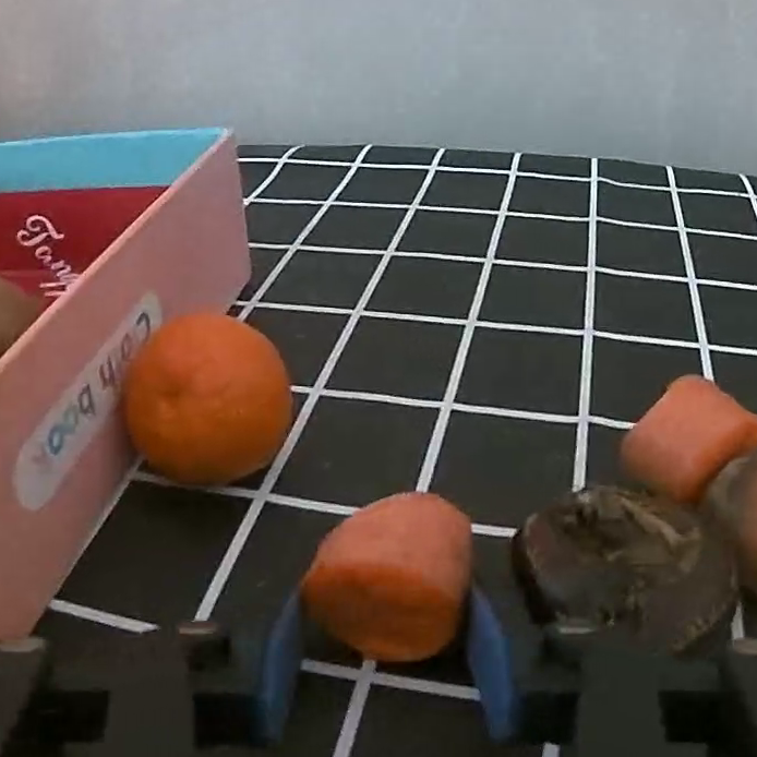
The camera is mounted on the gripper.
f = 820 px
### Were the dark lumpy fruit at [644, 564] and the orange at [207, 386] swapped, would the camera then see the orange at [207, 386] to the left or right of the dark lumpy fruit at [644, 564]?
Right.

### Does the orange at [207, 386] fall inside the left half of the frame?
Yes.

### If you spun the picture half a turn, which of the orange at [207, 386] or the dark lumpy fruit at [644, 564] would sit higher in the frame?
The dark lumpy fruit.

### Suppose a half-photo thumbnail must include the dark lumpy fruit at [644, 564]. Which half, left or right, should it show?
Right.

